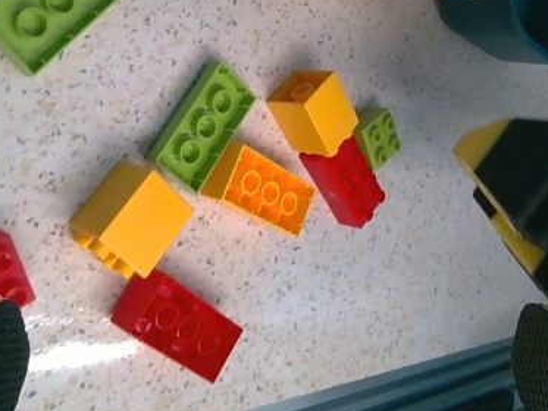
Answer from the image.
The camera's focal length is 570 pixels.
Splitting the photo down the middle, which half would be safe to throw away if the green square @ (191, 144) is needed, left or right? right
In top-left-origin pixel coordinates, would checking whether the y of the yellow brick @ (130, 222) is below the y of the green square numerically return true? no
